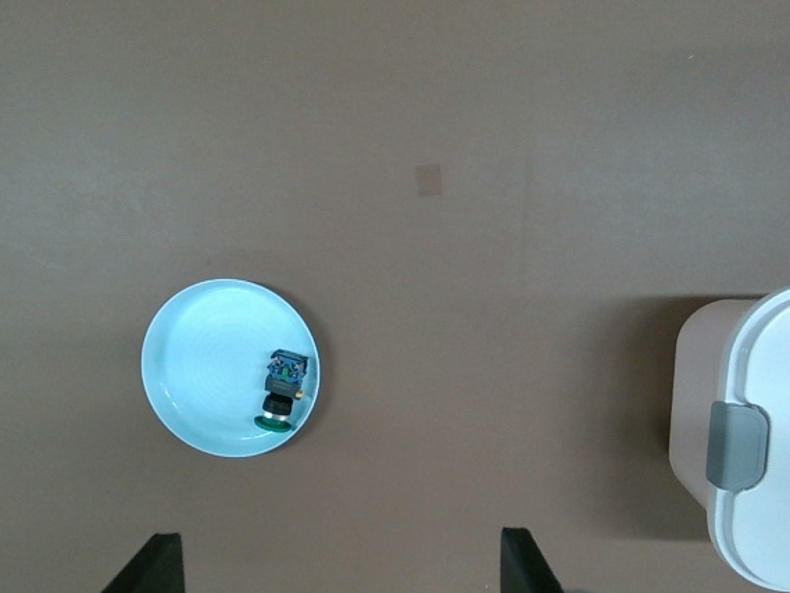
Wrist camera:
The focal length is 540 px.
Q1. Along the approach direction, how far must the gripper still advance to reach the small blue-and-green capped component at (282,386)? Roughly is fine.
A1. ~0.36 meters.

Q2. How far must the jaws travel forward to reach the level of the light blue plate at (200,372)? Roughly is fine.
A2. ~0.40 meters.

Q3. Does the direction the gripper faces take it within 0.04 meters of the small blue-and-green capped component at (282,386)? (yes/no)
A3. No.

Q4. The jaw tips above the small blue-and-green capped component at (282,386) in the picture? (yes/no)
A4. No.

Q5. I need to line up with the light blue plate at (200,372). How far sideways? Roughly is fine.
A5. Left: 0.18 meters.

